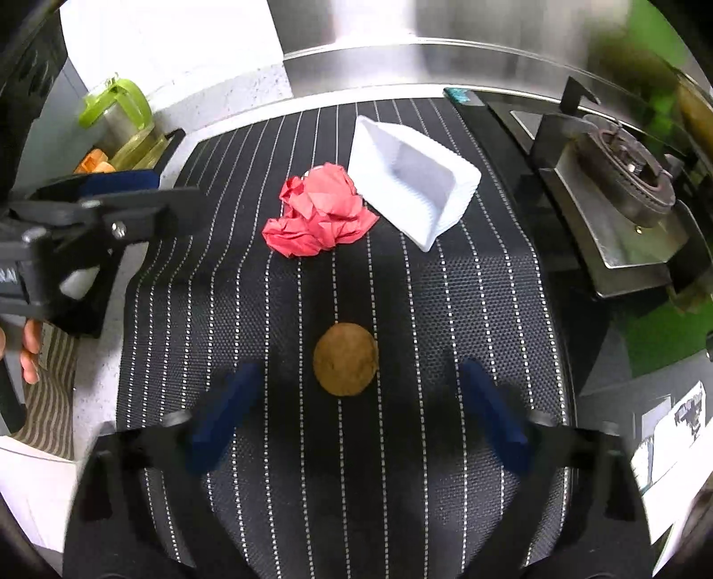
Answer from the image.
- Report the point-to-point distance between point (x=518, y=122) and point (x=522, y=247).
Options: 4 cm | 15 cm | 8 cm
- 15 cm
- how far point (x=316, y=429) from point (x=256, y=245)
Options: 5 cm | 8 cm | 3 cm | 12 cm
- 12 cm
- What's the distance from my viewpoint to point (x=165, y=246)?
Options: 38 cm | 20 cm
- 20 cm
